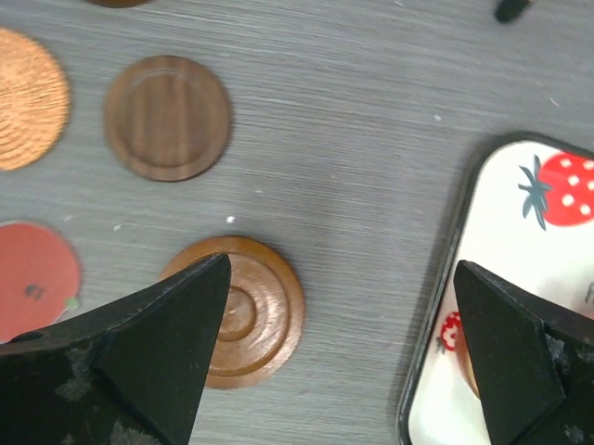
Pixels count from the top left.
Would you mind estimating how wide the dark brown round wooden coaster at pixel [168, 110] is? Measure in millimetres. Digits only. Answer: 88
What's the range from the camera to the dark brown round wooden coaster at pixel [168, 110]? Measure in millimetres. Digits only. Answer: 283
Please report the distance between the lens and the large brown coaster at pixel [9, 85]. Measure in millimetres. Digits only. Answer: 275
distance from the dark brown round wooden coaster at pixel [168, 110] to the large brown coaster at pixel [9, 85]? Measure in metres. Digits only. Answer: 0.108
